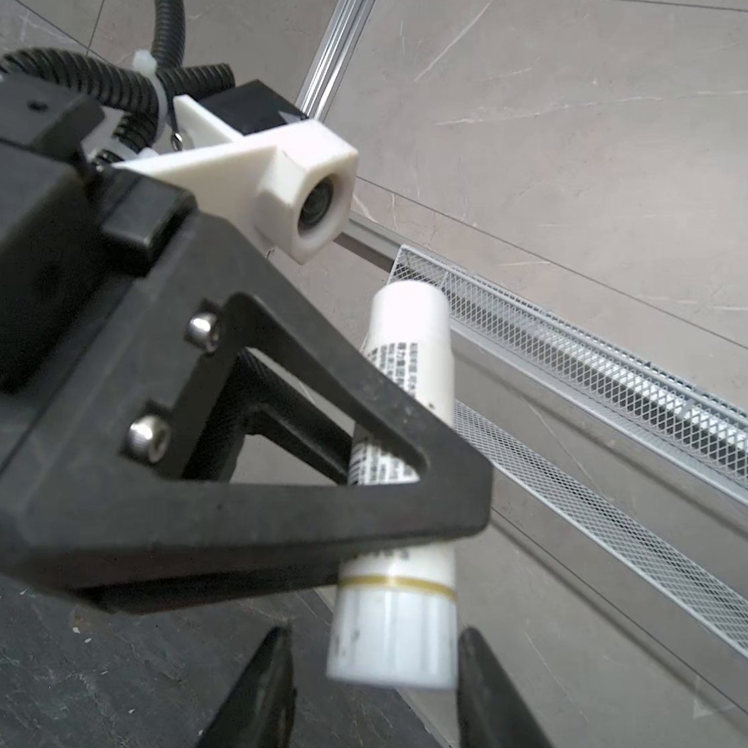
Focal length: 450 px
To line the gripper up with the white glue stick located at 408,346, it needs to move 10 mm to the right.
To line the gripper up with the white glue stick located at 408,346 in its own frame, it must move 44 mm up.
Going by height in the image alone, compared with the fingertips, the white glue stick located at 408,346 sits higher.
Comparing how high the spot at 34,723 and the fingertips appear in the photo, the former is lower.
